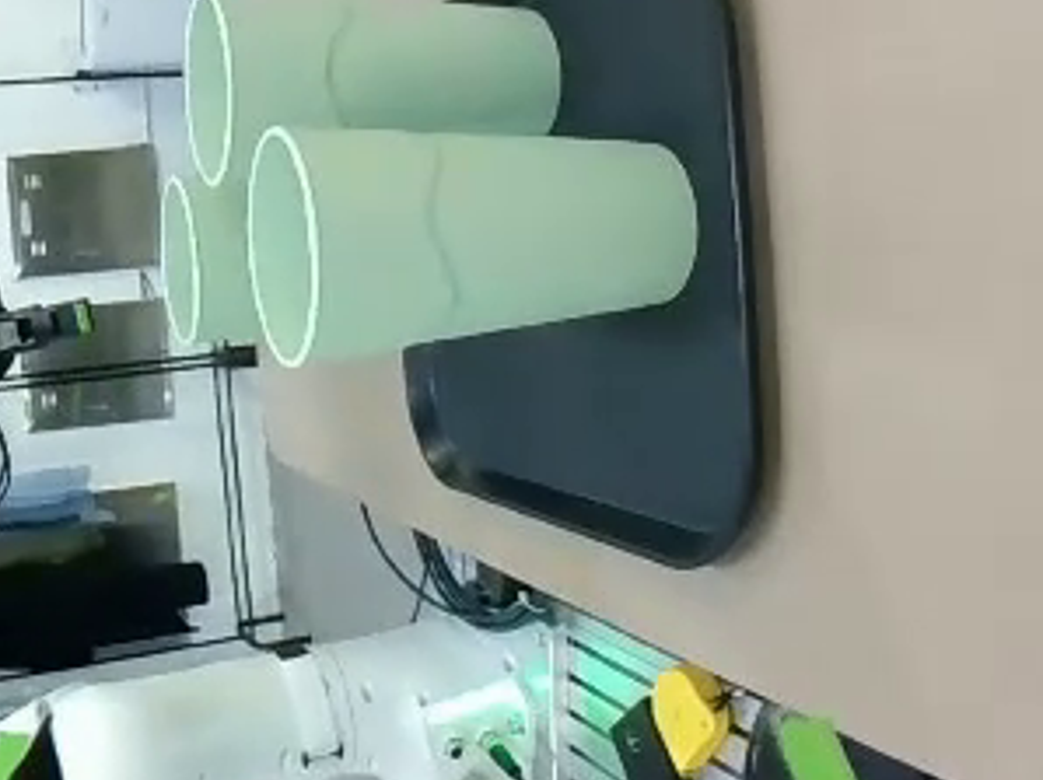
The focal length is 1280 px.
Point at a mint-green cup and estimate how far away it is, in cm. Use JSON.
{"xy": [397, 243], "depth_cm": 43.0}
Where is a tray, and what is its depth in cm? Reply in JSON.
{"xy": [607, 428], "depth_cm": 56.2}
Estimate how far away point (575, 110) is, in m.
0.559
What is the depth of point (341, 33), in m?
0.525
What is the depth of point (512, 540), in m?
0.672
